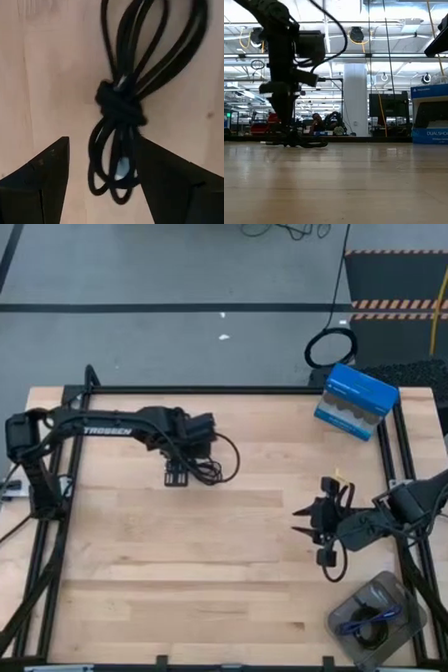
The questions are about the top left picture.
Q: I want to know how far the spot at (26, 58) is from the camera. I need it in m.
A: ~0.148 metres
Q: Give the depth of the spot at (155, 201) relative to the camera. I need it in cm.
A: ~8.5 centimetres
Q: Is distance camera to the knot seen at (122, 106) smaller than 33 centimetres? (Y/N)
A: Y
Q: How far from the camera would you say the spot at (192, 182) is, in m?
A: ~0.064 metres
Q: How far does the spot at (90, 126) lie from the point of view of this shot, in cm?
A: ~15.8 centimetres
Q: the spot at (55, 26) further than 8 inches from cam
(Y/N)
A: N
